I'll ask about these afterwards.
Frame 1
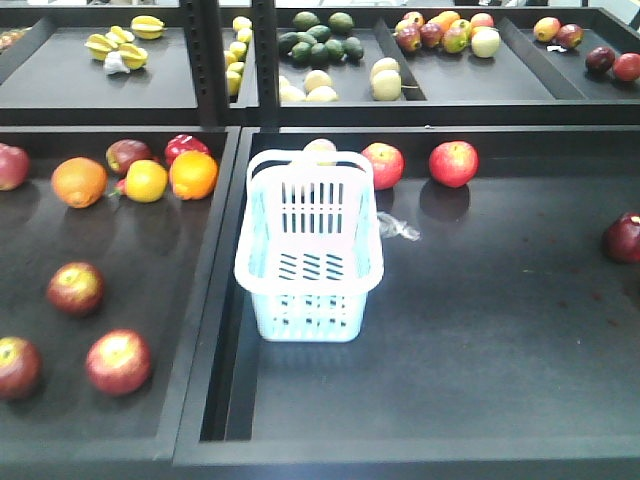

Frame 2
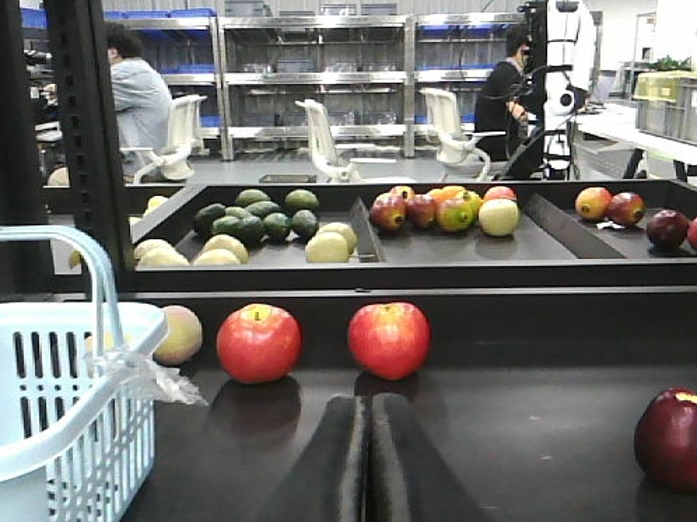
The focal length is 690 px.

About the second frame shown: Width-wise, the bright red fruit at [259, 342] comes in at 10 cm.
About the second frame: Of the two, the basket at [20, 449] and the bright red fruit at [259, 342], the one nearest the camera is the basket.
